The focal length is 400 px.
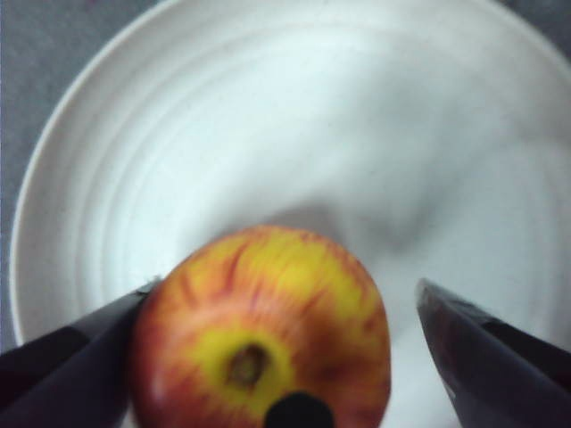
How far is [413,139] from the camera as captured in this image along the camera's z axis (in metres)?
0.15

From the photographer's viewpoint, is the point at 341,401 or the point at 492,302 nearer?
the point at 341,401

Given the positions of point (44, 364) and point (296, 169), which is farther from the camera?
point (296, 169)

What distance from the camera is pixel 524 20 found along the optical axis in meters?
0.15

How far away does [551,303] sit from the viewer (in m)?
0.16

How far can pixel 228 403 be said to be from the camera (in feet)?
0.29

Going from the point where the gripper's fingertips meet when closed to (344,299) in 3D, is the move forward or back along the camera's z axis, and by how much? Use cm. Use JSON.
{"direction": "back", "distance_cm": 4.0}

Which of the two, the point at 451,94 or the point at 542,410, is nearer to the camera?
the point at 542,410

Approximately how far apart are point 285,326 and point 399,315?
8.1cm

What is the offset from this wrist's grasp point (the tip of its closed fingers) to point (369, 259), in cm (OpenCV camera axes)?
(3.0, -0.8, 2.1)

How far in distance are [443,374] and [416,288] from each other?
42mm

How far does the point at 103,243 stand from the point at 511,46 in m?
0.17

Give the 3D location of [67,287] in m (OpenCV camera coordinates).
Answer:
(-0.081, 0.027, 0.146)

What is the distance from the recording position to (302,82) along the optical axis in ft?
0.47

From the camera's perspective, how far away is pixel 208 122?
145mm

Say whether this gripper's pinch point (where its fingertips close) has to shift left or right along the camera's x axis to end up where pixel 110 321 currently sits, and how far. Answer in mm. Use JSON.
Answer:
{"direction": "left", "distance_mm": 44}

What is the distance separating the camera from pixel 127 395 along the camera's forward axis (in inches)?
4.13

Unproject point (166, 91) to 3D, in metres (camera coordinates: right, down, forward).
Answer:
(-0.044, -0.043, 0.141)

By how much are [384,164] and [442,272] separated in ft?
0.15

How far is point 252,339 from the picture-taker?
0.09 m

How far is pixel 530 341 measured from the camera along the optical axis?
93mm

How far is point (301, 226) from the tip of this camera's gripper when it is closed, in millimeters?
29

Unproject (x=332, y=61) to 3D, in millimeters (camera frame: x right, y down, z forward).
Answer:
(14, -54, 144)

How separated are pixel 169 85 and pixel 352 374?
111 millimetres

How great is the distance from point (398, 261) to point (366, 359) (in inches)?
2.67
